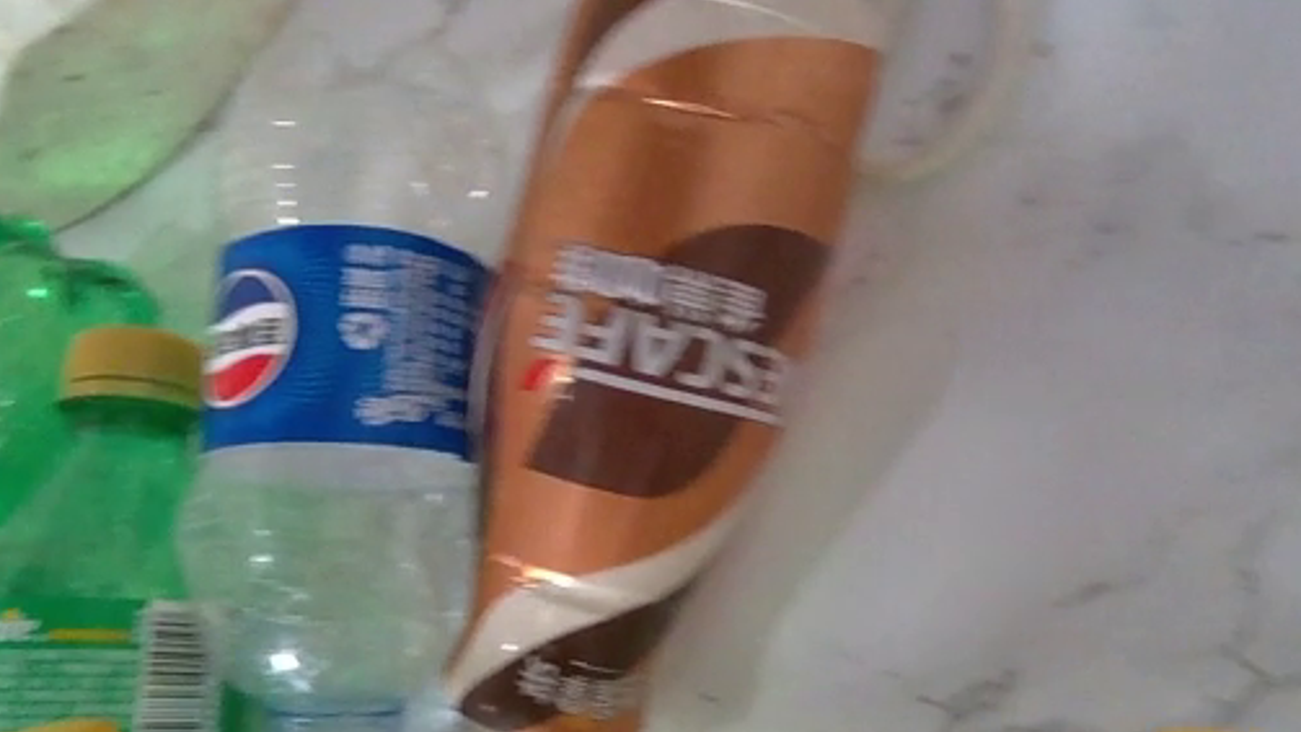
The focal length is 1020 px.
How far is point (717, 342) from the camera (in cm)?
15.9
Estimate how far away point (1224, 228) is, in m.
0.180
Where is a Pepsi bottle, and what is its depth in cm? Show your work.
Position in the image: (327, 510)
Endpoints: (205, 447), (468, 467)
Size in the image = √((468 − 205)² + (467 − 447)²) = 264 px
Real size ≈ 4.9 cm
Distance = focal length × real size ÷ size in the image = 1020 × 4.9 ÷ 264 = 18.9 cm
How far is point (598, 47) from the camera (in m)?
0.168
